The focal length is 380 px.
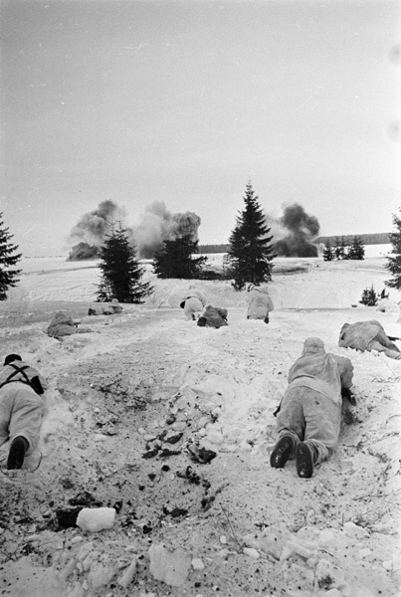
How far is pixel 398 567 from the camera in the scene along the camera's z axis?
1940 mm

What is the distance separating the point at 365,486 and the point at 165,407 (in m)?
2.18

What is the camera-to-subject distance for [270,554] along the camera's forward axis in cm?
208

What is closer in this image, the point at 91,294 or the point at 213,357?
the point at 213,357

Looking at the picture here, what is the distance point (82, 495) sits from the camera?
2.89 metres

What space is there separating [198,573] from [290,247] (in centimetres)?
2976

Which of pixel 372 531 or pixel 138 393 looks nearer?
pixel 372 531

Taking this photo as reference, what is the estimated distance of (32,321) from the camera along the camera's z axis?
943cm

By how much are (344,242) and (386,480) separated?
2652 cm

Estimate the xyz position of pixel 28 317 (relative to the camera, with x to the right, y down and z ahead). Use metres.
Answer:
(-4.64, 0.52, 10.13)

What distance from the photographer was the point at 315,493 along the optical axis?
273cm

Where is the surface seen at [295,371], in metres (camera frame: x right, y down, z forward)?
(1.01, 0.78, 4.02)

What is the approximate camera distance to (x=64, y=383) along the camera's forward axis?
177 inches

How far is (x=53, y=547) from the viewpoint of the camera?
7.14ft

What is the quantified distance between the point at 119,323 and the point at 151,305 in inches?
192

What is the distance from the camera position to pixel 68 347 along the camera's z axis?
611 centimetres

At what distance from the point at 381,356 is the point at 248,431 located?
265cm

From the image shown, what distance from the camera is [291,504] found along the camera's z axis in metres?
2.57

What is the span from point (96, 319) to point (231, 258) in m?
12.1

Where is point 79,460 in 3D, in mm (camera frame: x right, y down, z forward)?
(-1081, 1440, 3348)

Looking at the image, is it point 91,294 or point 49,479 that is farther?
point 91,294

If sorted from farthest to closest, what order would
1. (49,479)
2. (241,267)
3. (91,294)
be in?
(241,267), (91,294), (49,479)

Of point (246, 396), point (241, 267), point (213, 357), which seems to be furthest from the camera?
point (241, 267)
